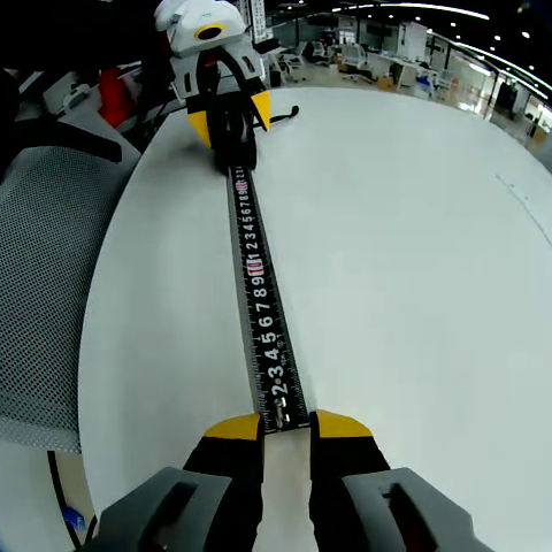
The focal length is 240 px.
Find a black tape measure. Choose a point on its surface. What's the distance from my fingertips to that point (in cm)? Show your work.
Where the fingertips would meet: pixel (294, 404), depth ≈ 12.5 cm
Black tape measure: pixel (274, 373), depth ≈ 12.7 cm
Ahead = object depth - fingertip depth = 12.7 - 12.5 = 0.2 cm
Right of the fingertips ≈ -1.1 cm
Down from the fingertips ≈ -1.8 cm
Total distance = √(ahead² + right² + down²) = √(0.2² + (-1.1)² + (-1.8)²) = 2.1 cm
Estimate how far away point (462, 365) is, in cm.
13.4
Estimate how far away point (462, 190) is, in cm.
22.5
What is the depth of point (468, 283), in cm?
16.5
